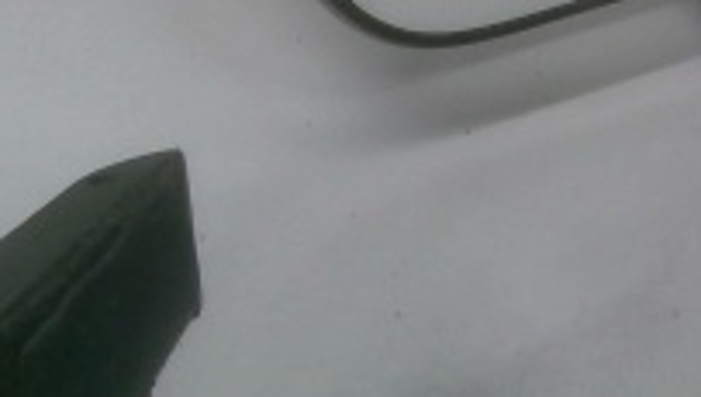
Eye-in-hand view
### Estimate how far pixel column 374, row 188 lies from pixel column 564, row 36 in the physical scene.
2.9 inches

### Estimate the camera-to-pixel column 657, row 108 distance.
7.3 inches

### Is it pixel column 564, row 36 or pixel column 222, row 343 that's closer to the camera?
Pixel column 222, row 343

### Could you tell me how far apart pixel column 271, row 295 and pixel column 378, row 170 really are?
1.5 inches

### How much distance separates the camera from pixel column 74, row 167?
7.3 inches

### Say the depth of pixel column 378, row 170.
7.0 inches

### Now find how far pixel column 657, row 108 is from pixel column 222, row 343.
4.8 inches

